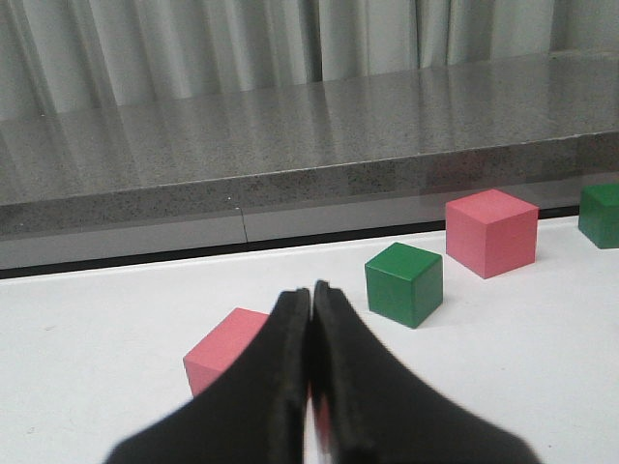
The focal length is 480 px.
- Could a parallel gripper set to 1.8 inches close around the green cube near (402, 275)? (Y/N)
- N
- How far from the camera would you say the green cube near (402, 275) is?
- approx. 0.392 meters
